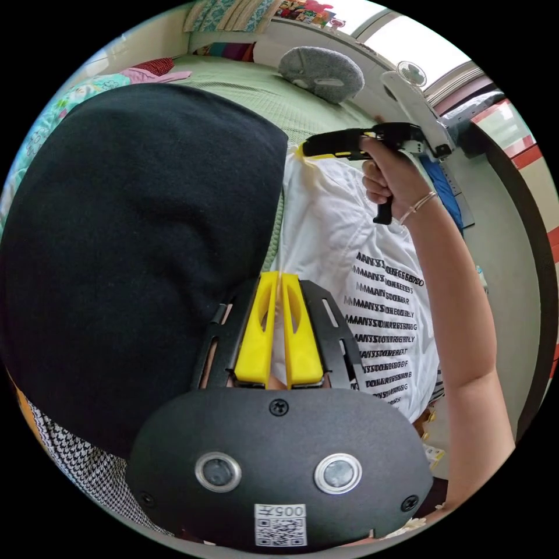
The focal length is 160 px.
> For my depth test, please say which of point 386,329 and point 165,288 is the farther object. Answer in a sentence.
Of point 386,329 and point 165,288, the one sitting further away is point 386,329.
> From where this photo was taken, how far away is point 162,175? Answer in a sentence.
As far as I can tell, point 162,175 is 10.2 centimetres from the camera.
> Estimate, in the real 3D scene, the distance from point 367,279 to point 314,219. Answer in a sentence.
The real-world distance between point 367,279 and point 314,219 is approximately 17.8 centimetres.
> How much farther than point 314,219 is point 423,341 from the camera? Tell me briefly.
The range offset of point 423,341 beyond point 314,219 is 9.0 centimetres.
